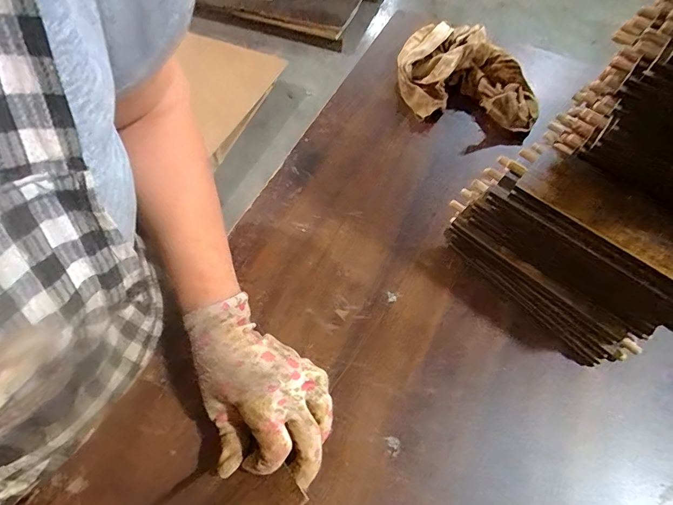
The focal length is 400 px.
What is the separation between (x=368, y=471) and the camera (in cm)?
32.9

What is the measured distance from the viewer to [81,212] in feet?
0.62

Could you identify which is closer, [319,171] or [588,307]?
[588,307]

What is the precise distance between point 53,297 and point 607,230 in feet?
1.19

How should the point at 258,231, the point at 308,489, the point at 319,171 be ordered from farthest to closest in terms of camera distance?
the point at 319,171, the point at 258,231, the point at 308,489

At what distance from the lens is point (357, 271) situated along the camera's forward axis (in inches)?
16.59

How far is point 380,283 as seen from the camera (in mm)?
415

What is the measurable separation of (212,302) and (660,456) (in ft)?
1.32

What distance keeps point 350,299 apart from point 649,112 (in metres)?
0.28

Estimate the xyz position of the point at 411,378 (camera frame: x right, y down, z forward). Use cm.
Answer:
(7.0, 11.7, 36.9)

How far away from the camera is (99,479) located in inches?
12.57

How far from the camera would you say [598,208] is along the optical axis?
31.5 cm

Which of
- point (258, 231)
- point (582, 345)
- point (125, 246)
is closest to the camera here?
point (125, 246)

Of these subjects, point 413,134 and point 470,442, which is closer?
point 470,442

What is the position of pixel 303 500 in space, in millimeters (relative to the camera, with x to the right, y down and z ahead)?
(-25, 191, 306)

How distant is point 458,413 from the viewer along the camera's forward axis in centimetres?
35.7

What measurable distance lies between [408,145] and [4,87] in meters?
0.44

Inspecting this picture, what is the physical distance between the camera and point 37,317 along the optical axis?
18.7 centimetres

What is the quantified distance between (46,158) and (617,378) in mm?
456

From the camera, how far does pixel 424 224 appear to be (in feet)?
1.48

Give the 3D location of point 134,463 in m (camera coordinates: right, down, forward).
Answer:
(-0.167, 0.174, 0.327)

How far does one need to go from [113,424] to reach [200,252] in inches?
6.56
